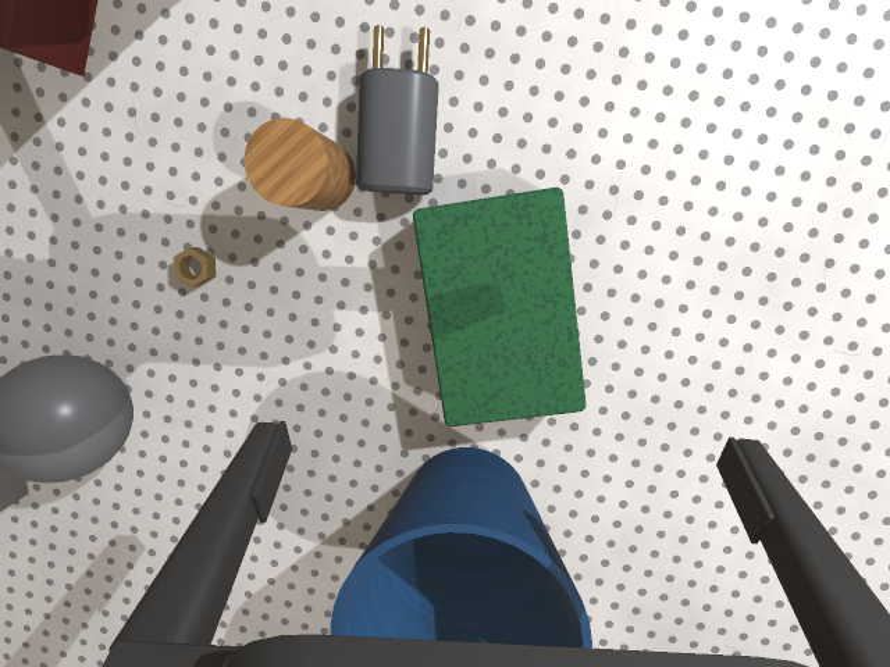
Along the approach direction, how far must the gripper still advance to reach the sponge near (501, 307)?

In the pointing direction, the distance still to close between the jaws and the sponge near (501, 307) is 9.0 centimetres.

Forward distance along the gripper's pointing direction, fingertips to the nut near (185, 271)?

Counting only the direction the gripper points, the nut near (185, 271) is ahead of the jaw tips by 12.4 centimetres.

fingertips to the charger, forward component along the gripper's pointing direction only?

The approach-axis offset between the TCP and the charger is 13.0 centimetres.

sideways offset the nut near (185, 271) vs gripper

The arm's lateral step to align the jaws with the nut near (185, 271) is 14.4 centimetres left.

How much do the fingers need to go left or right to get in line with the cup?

The sideways correction needed to align the end effector with the cup is 0.8 centimetres left.

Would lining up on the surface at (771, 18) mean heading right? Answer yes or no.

yes

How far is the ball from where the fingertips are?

The distance from the fingertips to the ball is 19.6 centimetres.

